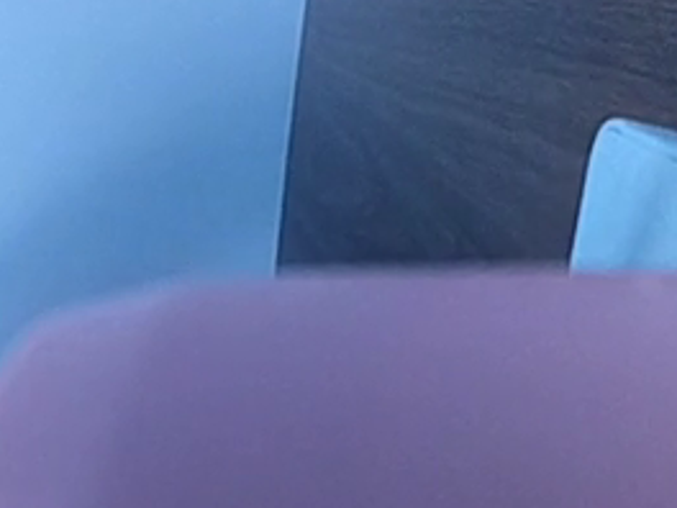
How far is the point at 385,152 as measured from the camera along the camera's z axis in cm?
30.9

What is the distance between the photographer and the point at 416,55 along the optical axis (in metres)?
0.284

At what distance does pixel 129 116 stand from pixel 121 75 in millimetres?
24

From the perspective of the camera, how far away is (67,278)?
1.674ft

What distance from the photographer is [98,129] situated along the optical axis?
488 mm

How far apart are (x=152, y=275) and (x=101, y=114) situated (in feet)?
0.334

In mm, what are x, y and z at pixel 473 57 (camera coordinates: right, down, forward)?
(37, -55, 238)

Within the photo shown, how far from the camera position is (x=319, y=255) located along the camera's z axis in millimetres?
400

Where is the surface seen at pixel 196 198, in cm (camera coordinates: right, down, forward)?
(-8.4, -3.3, 50.9)

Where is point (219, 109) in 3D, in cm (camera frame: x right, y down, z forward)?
(-6.9, -8.4, 49.5)

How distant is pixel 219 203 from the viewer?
1.678 feet

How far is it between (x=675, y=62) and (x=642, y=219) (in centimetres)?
6.3

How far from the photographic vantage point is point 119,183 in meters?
0.499

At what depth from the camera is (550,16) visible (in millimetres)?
194

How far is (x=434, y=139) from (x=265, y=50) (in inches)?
9.68

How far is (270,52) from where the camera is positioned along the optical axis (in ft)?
1.593
